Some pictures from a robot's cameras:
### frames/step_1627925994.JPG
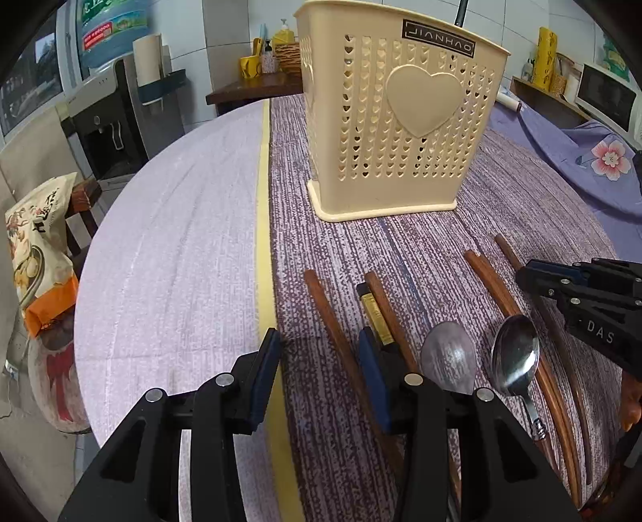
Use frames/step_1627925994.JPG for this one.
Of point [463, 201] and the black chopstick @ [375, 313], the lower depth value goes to the black chopstick @ [375, 313].
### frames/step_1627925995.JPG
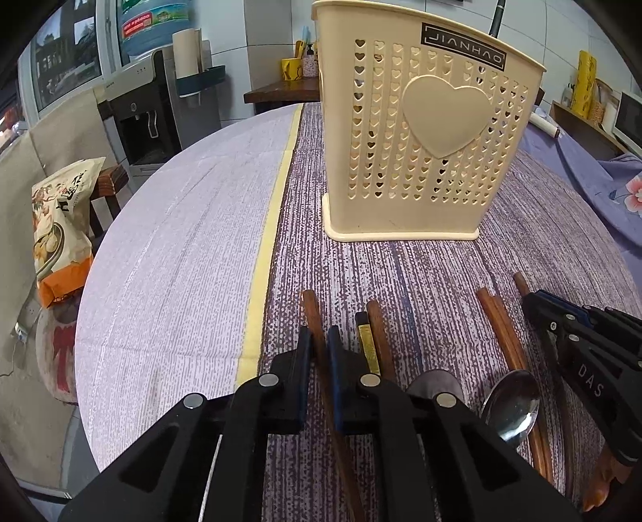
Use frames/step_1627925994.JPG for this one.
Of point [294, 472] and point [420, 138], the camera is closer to point [294, 472].
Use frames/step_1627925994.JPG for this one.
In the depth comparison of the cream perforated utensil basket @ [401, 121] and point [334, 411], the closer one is point [334, 411].
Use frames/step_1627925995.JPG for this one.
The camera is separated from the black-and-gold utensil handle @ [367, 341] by 12 centimetres.
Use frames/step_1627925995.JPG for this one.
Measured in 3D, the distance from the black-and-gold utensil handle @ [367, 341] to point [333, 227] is 9 centimetres.
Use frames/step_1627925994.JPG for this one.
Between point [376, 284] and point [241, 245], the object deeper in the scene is point [241, 245].
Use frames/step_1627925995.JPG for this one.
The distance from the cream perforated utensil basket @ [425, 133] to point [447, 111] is 2 centimetres.
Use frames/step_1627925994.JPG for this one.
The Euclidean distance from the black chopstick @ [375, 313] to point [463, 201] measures 16 centimetres.
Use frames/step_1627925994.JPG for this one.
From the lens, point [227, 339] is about 13 centimetres away.
